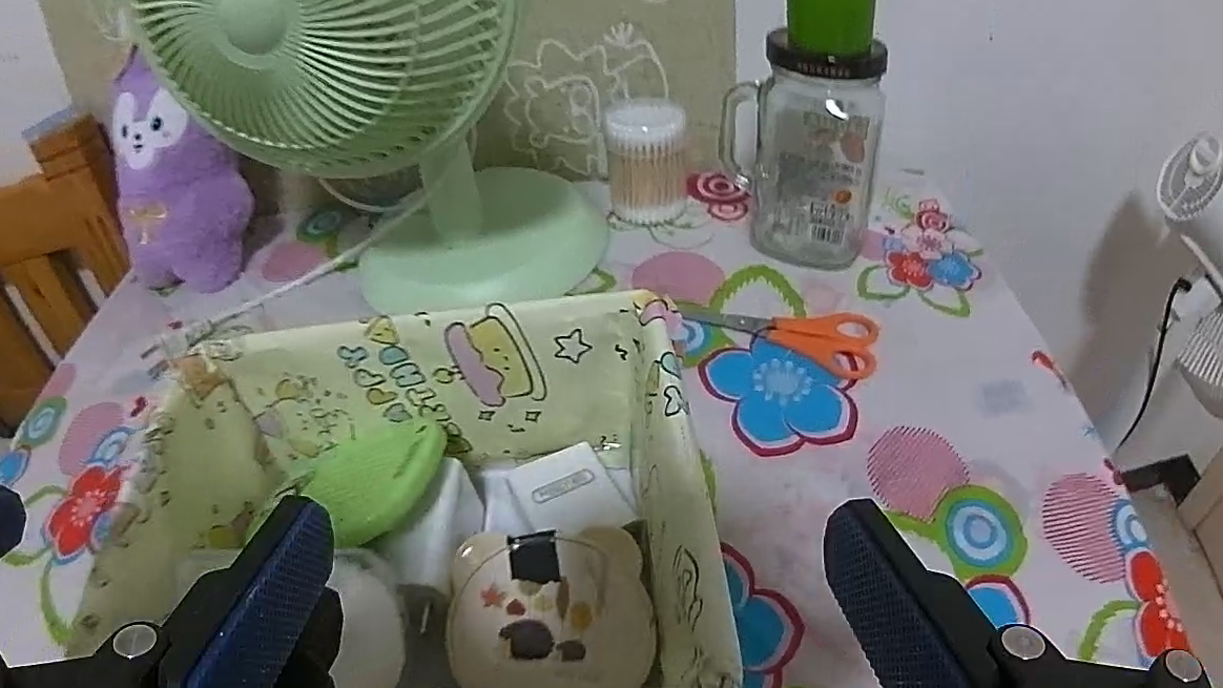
Input: Please work out how wide the cotton-swab jar is. Measure in m. Leave out the unit.
Output: 0.054
Input: How long is the cotton-swab jar in reality? Measure in m. Leave out the unit.
Output: 0.088
Input: Calculate the distance from the patterned round compact @ (550,609) to the cotton-swab jar @ (643,130). Measure in m. Leave out the unit.
Output: 0.310
Input: For this photo, is the patterned round compact or the purple plush rabbit closer to the camera?
Output: patterned round compact
